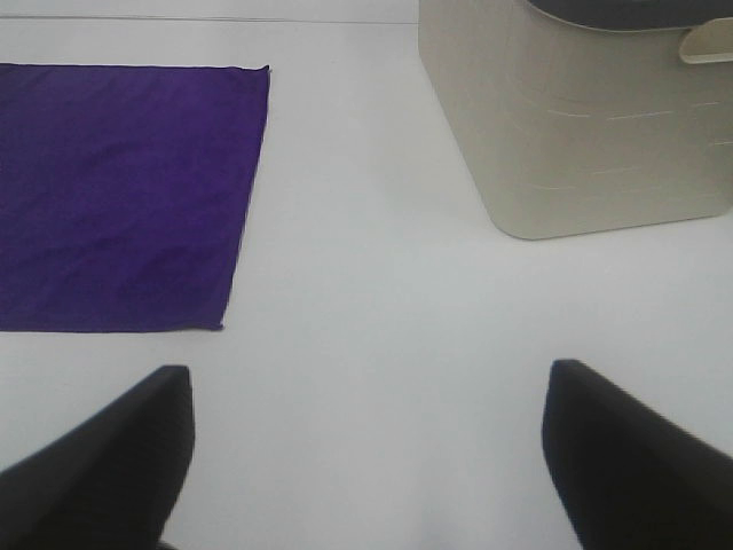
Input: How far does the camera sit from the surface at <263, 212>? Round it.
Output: approx. 19 inches
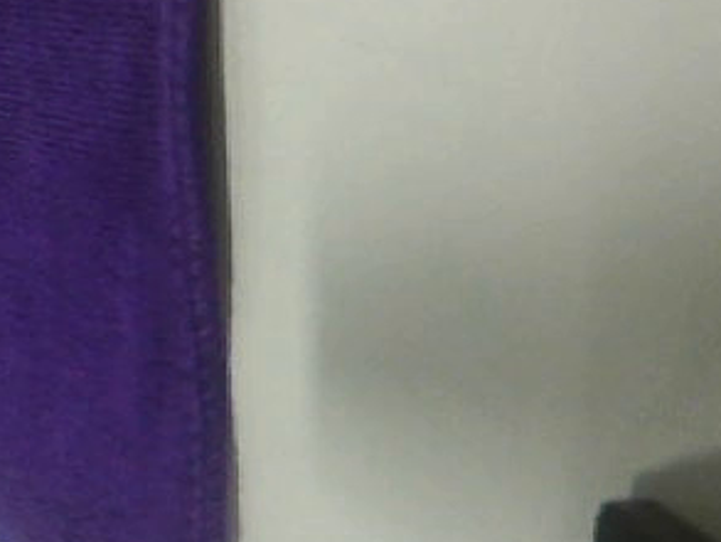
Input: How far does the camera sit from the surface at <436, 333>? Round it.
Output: approx. 5 inches
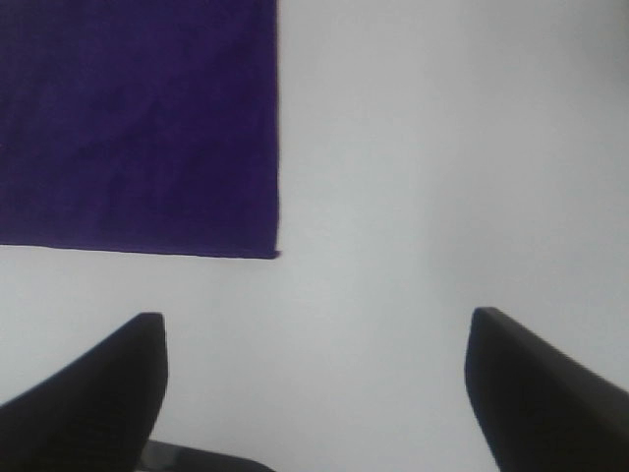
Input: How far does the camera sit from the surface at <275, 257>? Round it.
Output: approx. 12 inches
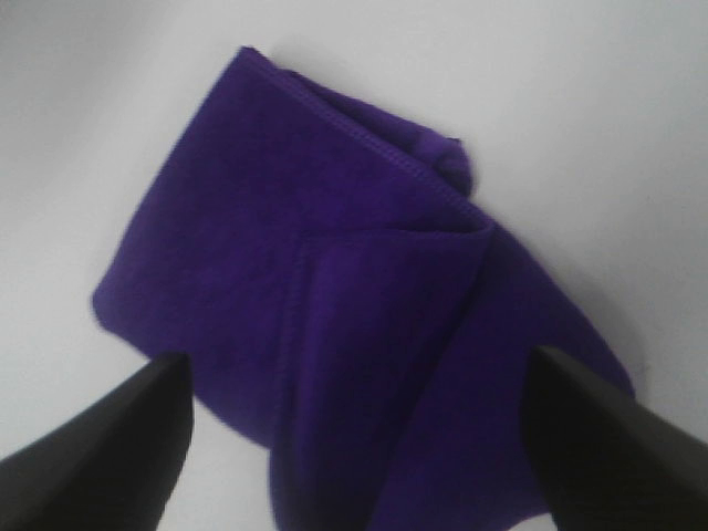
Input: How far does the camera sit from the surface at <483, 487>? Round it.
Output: approx. 8 inches
